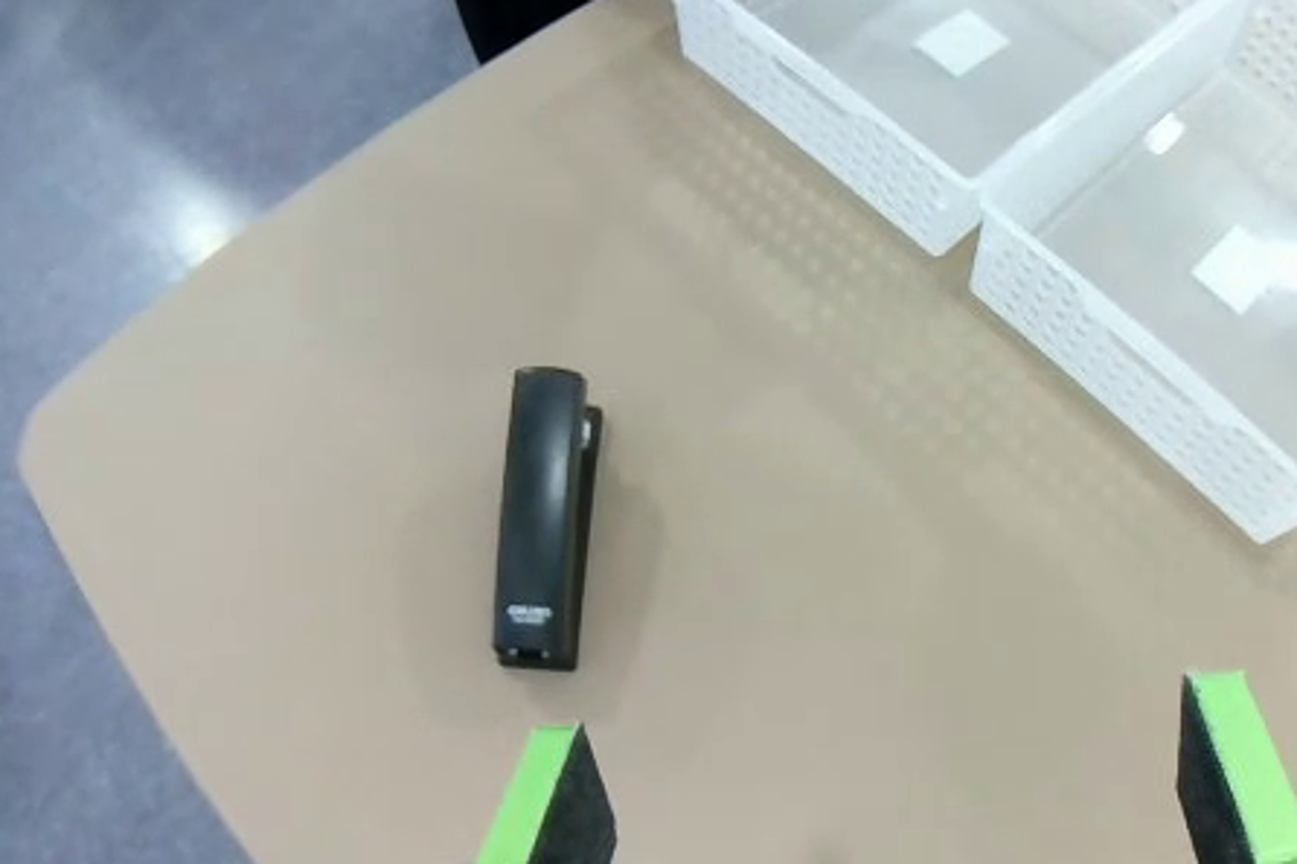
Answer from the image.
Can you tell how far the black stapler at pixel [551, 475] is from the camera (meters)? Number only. 0.401
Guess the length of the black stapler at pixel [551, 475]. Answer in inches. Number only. 4.7
